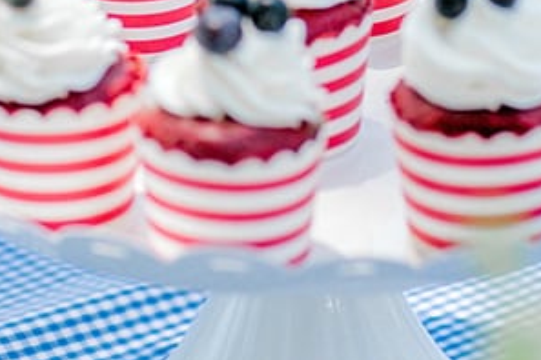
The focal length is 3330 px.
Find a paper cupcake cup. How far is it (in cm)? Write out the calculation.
Position in the image: (232, 200)
Edge pixels: (144, 199), (314, 202)
Apparent span = sqrt((314 - 144)^2 + (202 - 199)^2) = 170 px
Real span: about 5.8 cm
Depth = focal length * real span / apparent span = 3330 * 5.8 / 170 = 113.6 cm
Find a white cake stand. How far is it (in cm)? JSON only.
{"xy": [283, 328], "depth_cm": 129.1}
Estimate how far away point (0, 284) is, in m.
1.468
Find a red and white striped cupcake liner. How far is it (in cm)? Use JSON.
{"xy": [485, 180], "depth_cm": 115.0}
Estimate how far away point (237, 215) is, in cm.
114.0
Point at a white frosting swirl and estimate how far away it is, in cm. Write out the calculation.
Position in the image: (243, 79)
Edge pixels: (150, 80), (314, 79)
Apparent span = sqrt((314 - 150)^2 + (80 - 79)^2) = 164 px
Real span: about 5.6 cm
Depth = focal length * real span / apparent span = 3330 * 5.6 / 164 = 113.7 cm
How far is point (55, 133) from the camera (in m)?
1.155
